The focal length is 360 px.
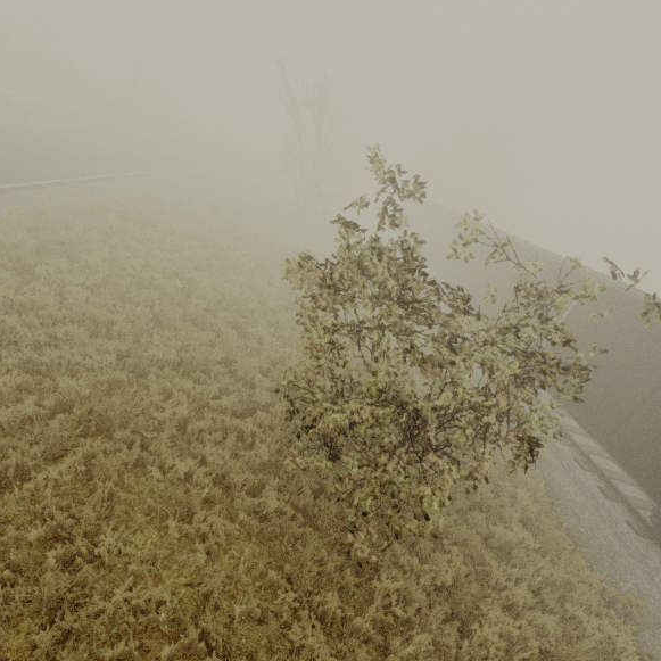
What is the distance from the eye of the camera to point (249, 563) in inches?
216

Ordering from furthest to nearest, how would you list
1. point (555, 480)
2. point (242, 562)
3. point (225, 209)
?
point (225, 209)
point (555, 480)
point (242, 562)

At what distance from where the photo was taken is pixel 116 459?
17.8ft

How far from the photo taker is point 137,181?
21213 mm

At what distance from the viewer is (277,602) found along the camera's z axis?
492cm

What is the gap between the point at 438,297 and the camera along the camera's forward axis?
5.49m

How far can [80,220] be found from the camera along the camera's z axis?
1343 centimetres

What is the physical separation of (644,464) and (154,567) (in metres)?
10.7

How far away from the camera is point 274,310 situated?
42.3 ft

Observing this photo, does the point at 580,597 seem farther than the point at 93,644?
Yes

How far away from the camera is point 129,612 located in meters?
4.42

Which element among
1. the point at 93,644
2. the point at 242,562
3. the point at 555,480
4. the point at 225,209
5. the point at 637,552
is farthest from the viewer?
the point at 225,209

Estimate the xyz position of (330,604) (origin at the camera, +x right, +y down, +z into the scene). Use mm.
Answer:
(-4, 3854, 5088)

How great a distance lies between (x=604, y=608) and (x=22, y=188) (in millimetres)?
21271

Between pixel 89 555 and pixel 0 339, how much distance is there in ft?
14.8

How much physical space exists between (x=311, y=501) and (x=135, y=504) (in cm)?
284

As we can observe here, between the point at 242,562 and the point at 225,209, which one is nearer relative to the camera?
the point at 242,562

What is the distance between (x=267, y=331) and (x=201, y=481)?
258 inches

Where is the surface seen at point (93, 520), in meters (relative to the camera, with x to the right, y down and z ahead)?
(-3.14, 2.52, 4.75)

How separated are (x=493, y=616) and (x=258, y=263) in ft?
46.9

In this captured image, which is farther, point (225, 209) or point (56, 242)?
point (225, 209)
